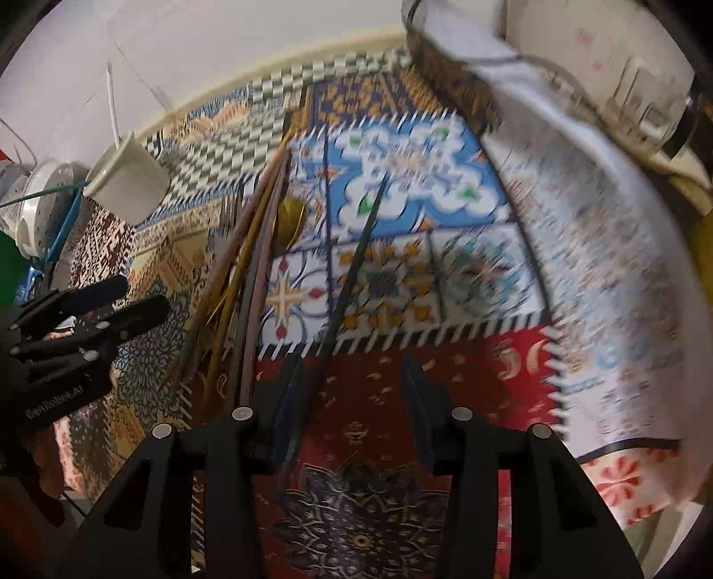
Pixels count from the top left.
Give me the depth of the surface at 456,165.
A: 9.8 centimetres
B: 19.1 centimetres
B: 19.1 centimetres
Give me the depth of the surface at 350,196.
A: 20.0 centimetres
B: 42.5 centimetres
A: 20.0 centimetres
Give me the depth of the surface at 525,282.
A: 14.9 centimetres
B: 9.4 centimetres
A: 14.9 centimetres
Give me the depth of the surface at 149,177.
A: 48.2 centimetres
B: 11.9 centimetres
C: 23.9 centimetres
C: 23.9 centimetres
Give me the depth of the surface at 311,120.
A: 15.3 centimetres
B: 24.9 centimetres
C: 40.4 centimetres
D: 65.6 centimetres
B: 24.9 centimetres
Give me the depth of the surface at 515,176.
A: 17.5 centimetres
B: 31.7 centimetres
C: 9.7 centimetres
A: 17.5 centimetres
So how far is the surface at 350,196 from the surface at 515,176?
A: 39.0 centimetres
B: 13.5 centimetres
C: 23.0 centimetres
B: 13.5 centimetres
